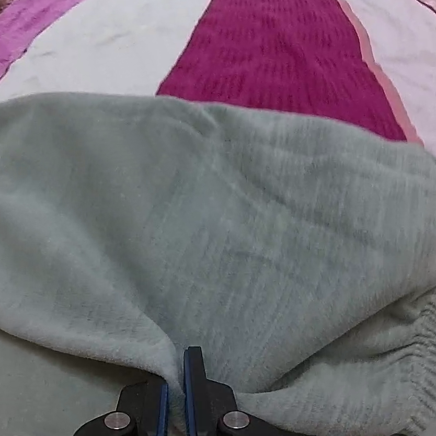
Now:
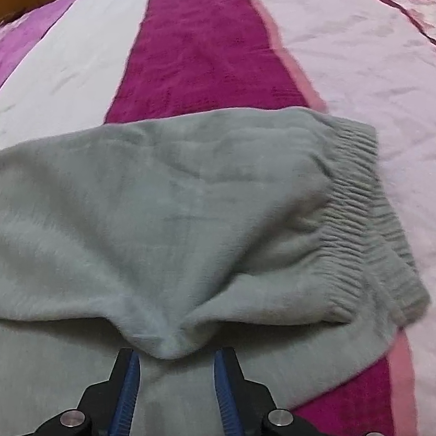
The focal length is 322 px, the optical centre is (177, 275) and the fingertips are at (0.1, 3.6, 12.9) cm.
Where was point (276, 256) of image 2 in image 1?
[364, 348]
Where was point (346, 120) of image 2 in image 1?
out of view
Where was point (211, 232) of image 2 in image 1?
[288, 290]
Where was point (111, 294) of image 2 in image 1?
[144, 340]
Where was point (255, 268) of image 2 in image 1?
[334, 356]
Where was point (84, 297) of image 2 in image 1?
[106, 333]
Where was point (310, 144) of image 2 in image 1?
out of view
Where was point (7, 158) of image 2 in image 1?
[25, 106]
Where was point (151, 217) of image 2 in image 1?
[209, 242]
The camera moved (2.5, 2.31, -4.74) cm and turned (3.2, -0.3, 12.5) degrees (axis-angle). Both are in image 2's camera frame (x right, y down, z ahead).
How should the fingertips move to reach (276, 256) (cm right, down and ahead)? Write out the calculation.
Same point in image 1: (364, 348)
Lens distortion: too large to triangulate
Depth: about 14.3 cm
Right of the camera: about 4.6 cm
Down from the camera: about -0.9 cm
Offset = (right, down, depth) - fingertips = (4.6, -0.9, 14.3) - (0.1, 3.6, 12.9) = (4.5, -4.5, 1.4) cm
Between the fingers? no
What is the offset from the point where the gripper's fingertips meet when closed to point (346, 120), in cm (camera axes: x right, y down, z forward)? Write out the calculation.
Same point in image 1: out of view, so can't triangulate
Depth: about 15.2 cm
Right of the camera: about 9.8 cm
Down from the camera: about -9.0 cm
Offset = (right, down, depth) - fingertips = (9.8, -9.0, 15.2) - (0.1, 3.6, 12.9) = (9.7, -12.6, 2.3) cm
Between the fingers? no
